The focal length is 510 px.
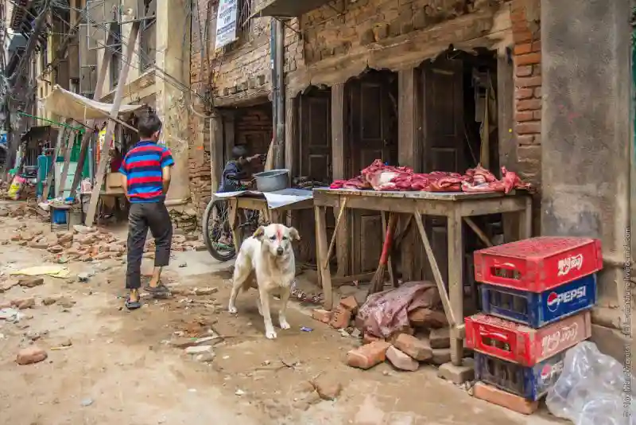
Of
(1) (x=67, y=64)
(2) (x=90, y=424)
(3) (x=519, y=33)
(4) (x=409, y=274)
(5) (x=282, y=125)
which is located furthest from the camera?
(1) (x=67, y=64)

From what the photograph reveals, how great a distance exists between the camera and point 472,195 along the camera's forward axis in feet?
13.2

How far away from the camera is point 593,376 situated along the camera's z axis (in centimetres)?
339

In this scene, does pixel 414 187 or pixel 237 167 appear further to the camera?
pixel 237 167

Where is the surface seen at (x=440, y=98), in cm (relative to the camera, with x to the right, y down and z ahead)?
(141, -132, 594)

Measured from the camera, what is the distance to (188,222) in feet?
37.1

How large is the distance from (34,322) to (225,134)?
6239 mm

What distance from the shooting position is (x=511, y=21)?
14.9 feet

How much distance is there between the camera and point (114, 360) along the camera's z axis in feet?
14.2

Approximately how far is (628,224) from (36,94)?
1245 inches

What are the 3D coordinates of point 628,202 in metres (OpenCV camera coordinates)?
(2.25, -0.07, 3.71)

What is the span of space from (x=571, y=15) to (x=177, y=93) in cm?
910

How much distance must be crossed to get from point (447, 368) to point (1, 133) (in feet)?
122

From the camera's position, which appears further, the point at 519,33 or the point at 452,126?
the point at 452,126

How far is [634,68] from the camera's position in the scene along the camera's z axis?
12.2 ft

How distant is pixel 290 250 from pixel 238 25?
588cm

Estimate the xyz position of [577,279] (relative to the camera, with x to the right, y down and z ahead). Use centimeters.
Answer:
(184, 48, 363)

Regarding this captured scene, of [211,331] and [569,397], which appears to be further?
[211,331]

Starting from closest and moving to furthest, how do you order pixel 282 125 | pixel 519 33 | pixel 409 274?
pixel 519 33 < pixel 409 274 < pixel 282 125

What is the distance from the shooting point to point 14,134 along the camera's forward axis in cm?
2741

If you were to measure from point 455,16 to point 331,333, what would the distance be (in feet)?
11.1

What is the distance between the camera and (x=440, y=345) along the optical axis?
167 inches

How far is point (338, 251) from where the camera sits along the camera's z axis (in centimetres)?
648
